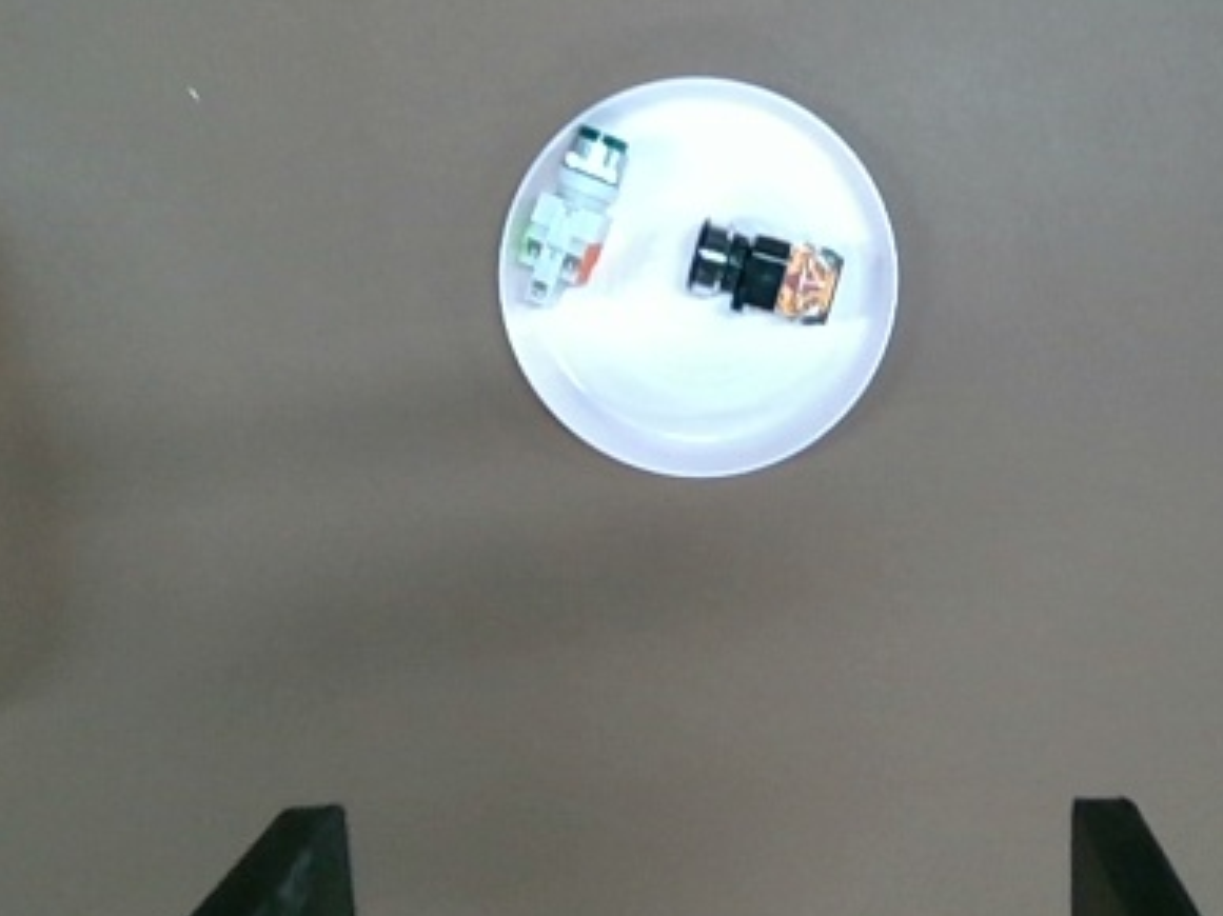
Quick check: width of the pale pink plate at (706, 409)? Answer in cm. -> 18.5 centimetres
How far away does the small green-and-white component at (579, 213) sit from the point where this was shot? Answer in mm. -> 545 millimetres
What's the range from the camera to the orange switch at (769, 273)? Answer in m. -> 0.571 metres
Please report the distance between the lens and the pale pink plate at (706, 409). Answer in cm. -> 59.0 centimetres
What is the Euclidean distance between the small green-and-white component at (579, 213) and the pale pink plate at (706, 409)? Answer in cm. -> 11.3 centimetres
